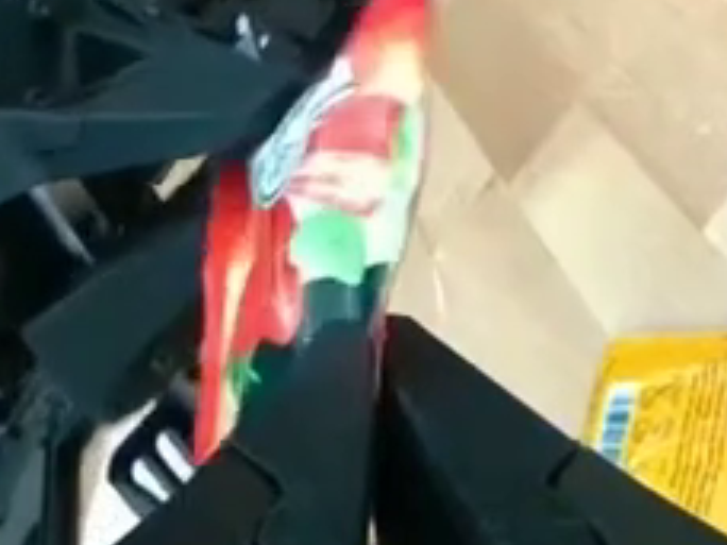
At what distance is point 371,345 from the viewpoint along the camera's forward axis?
9.5 cm

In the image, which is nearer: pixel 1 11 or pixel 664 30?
pixel 1 11

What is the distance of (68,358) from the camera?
203 mm

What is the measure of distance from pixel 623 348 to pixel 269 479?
0.289 metres

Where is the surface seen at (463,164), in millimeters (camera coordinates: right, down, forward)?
(45, -50, 477)

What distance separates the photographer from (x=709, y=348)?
31.3 centimetres

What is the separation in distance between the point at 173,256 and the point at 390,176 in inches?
3.31

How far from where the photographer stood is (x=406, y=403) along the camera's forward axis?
0.282ft

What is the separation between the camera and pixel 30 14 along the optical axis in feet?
0.627

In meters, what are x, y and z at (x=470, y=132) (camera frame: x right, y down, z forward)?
(0.048, -0.066, 0.482)

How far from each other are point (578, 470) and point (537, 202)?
0.353 meters

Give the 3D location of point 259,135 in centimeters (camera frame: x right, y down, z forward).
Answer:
(-1.7, -2.2, 16.2)

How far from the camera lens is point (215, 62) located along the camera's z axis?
0.578 ft

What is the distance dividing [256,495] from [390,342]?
0.033 metres

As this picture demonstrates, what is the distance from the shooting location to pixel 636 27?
0.410m

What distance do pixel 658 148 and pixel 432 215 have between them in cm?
13.4

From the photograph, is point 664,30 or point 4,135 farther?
point 664,30

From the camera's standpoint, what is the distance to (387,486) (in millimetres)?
91

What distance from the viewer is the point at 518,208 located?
1.405 feet

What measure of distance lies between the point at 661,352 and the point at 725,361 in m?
0.025
